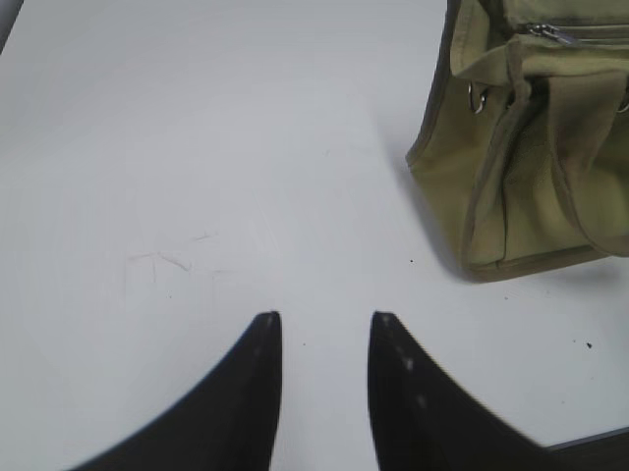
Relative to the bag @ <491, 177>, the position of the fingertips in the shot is lower.
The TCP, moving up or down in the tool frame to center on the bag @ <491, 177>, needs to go 22 millimeters down.
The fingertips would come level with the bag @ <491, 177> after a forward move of 241 millimeters.
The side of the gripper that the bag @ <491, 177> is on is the right.
